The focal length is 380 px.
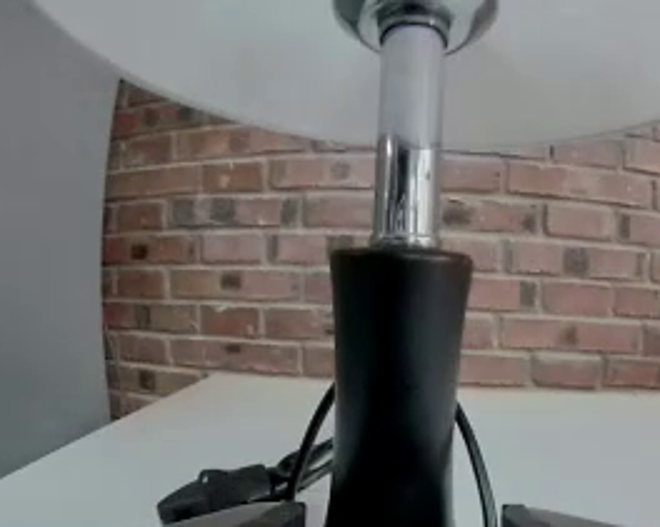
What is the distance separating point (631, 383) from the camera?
1.497 ft

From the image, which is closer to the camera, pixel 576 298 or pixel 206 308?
pixel 576 298

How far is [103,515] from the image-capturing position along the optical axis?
174mm

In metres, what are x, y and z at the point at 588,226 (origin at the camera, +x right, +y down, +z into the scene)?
(0.381, -0.067, 0.486)

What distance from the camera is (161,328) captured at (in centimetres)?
65.2

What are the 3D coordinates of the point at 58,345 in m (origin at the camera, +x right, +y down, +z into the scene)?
(-0.409, 0.109, 0.515)

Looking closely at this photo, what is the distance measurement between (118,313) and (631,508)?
778mm

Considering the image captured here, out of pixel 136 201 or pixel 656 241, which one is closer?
pixel 656 241

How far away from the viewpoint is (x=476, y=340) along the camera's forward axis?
52.2 centimetres

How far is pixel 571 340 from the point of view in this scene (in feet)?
1.593

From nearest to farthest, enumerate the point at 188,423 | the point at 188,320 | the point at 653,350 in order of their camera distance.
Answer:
1. the point at 188,423
2. the point at 653,350
3. the point at 188,320

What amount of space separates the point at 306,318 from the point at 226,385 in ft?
0.657

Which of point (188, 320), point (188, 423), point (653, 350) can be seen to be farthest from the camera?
point (188, 320)

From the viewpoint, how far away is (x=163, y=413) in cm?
32.4

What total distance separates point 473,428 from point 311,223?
394 mm

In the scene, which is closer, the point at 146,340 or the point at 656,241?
the point at 656,241

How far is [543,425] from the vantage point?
0.279m

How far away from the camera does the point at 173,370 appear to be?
644 millimetres

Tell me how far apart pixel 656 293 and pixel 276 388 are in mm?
573

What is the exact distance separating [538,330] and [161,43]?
1.832 ft

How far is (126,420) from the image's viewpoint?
30.2 cm

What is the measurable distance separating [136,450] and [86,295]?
0.417 meters

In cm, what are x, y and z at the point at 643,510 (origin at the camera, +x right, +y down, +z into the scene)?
(18.2, 14.4, 14.6)
